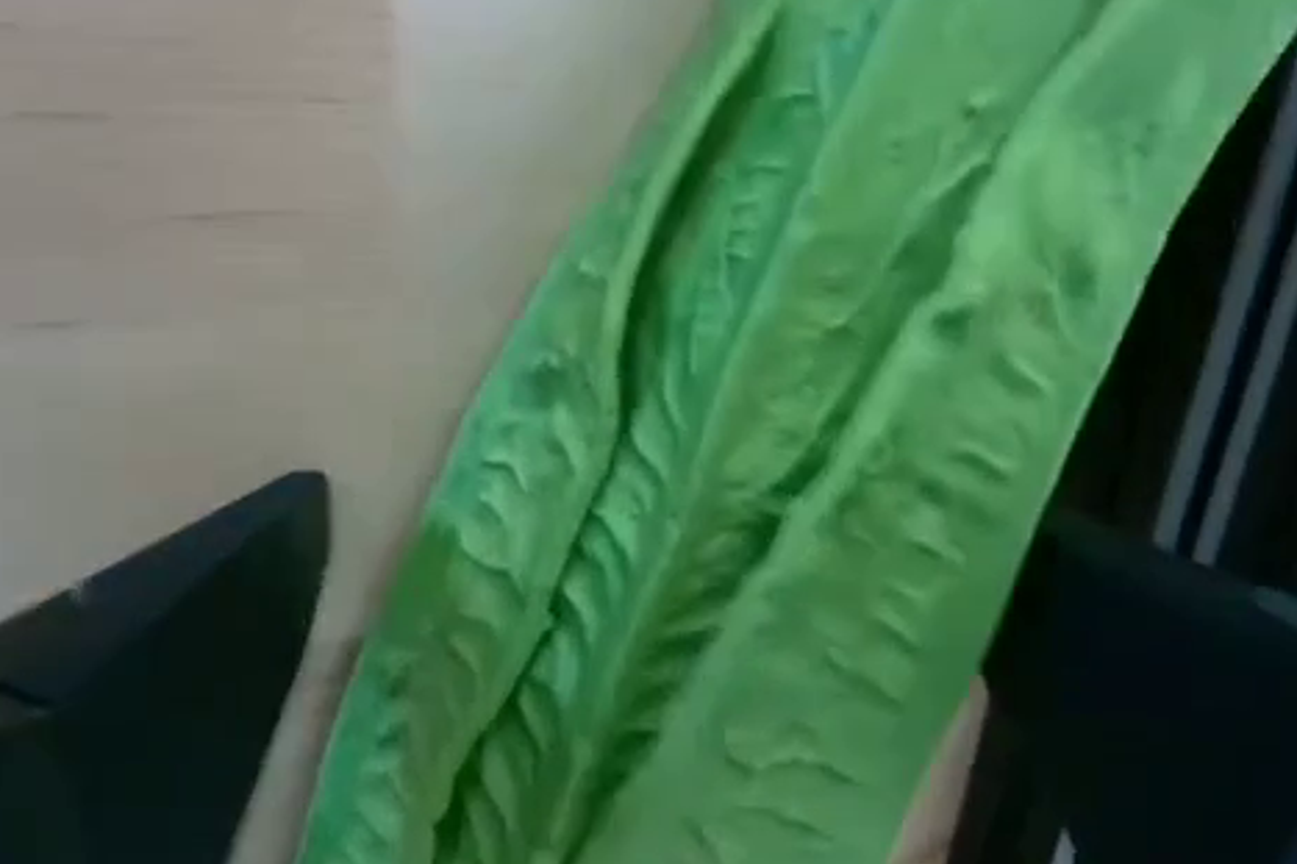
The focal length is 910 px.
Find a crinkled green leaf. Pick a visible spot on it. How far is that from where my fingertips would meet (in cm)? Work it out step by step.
Where the fingertips would meet: at (652, 530), depth ≈ 10.9 cm
Crinkled green leaf: at (795, 432), depth ≈ 9.6 cm
Forward = object depth - fingertip depth = 9.6 - 10.9 = -1.3 cm
Right of the fingertips ≈ 1.4 cm
Down from the fingertips ≈ -1.3 cm
Straight-line distance = √(forward² + right² + down²) = √((-1.3)² + 1.4² + (-1.3)²) = 2.3 cm
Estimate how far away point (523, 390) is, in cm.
9.9
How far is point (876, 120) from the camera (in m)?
0.093
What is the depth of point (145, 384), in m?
0.102
